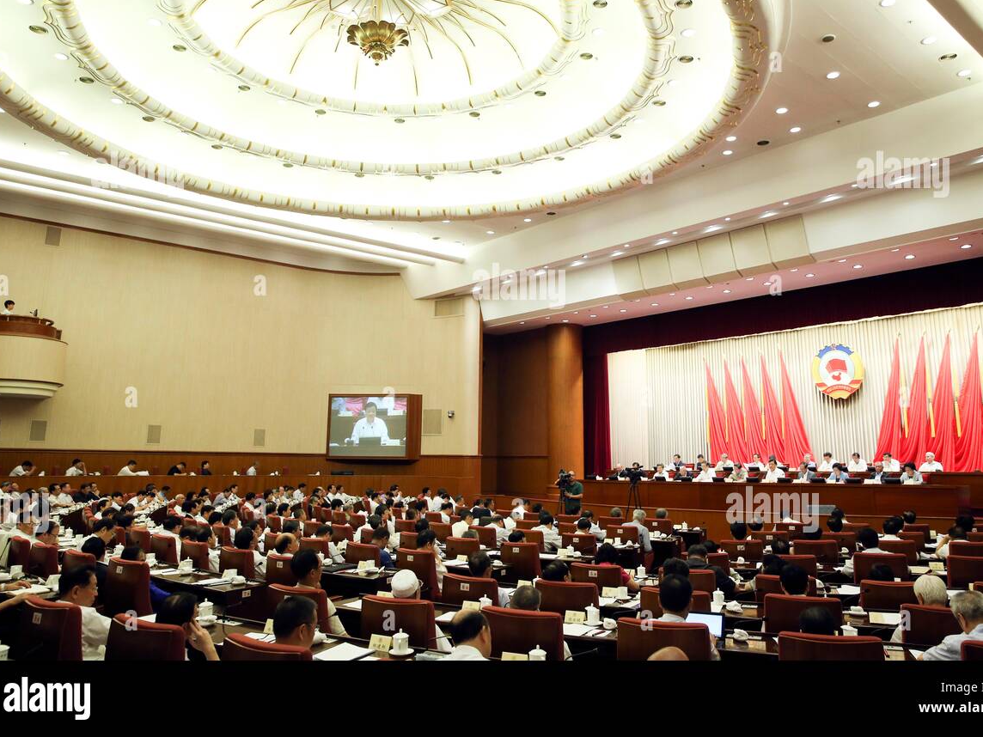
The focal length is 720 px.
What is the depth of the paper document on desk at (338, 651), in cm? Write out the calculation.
Endpoints: (314, 653), (371, 653)
Real span ≈ 28.0 cm
Span in the image = 371 - 314 = 57 px
Distance = focal length * real span / span in the image = 720 * 28.0 / 57 = 353.7 cm
